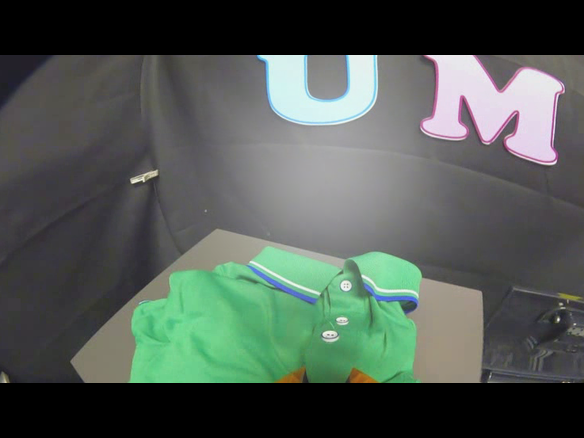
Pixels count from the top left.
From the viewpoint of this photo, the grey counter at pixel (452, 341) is 18.0 cm away.
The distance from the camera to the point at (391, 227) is 76.0 cm.
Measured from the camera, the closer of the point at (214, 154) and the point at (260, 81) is the point at (260, 81).
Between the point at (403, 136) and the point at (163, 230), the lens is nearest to the point at (403, 136).
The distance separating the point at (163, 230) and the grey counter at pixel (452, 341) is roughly 132.1 cm.
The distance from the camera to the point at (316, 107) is 69.0 cm.
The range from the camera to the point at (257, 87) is 73.5 cm.
